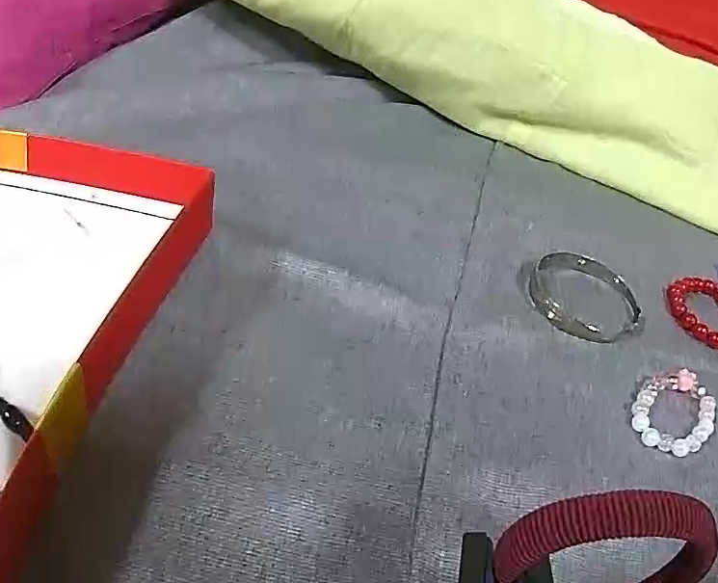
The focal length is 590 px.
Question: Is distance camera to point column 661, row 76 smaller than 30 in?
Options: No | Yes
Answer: Yes

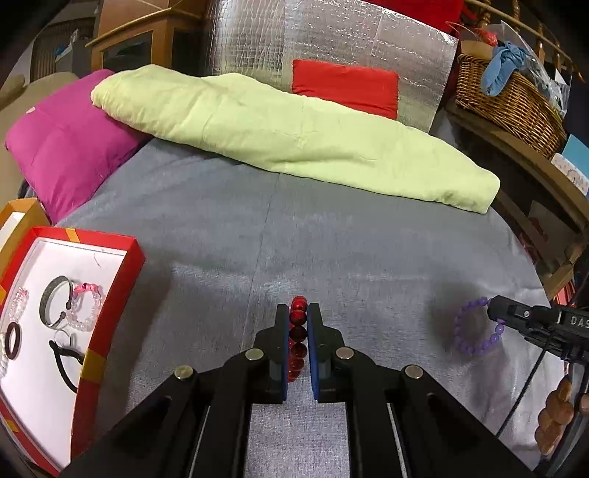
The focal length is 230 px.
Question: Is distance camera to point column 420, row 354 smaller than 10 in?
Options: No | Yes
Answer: Yes

